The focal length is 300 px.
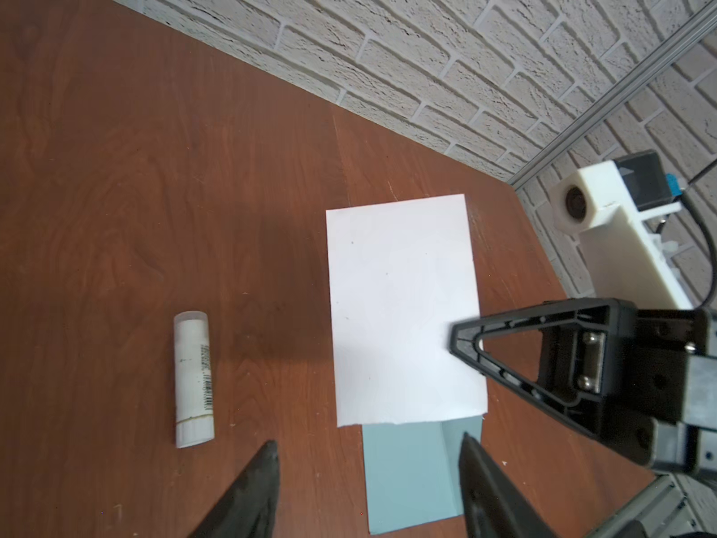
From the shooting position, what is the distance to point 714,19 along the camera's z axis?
57.9 cm

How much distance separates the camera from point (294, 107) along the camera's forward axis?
51.7cm

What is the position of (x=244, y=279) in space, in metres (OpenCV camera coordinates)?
(-0.120, 0.011, 0.326)

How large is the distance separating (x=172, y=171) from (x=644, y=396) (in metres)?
0.426

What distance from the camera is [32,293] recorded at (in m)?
0.238

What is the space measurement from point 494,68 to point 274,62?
17.12 inches

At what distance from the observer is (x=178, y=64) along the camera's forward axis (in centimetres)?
43.0

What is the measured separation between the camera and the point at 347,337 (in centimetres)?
16.9

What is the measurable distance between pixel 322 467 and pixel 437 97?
2.187ft

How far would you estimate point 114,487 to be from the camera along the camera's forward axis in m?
0.207

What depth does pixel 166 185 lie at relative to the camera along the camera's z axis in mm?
334

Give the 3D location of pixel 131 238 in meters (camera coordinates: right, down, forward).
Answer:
(-0.209, -0.026, 0.291)

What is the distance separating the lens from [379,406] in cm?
16.2

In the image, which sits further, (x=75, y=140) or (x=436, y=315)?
(x=75, y=140)

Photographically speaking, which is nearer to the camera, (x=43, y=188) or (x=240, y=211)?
(x=43, y=188)

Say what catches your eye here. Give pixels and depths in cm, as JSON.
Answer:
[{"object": "letter", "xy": [400, 303], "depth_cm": 17.1}]

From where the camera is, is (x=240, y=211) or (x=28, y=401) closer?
(x=28, y=401)

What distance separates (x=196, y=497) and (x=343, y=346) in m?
0.171
